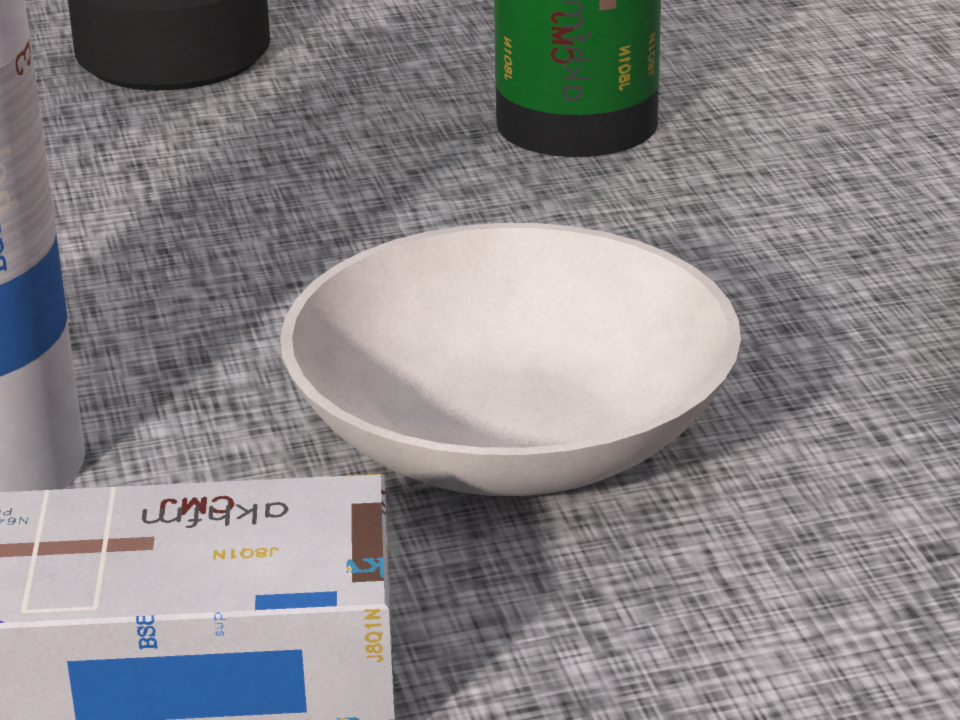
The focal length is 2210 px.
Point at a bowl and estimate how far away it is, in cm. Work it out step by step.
Location: (510, 354)
Edge pixels: (283, 359), (735, 359)
Apparent size = 735 - 283 = 452 px
True size ~ 11.1 cm
Depth = focal length * true size / apparent size = 2210 * 11.1 / 452 = 54.3 cm
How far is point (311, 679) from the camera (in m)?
0.458
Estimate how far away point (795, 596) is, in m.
0.512
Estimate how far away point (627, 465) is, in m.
0.529
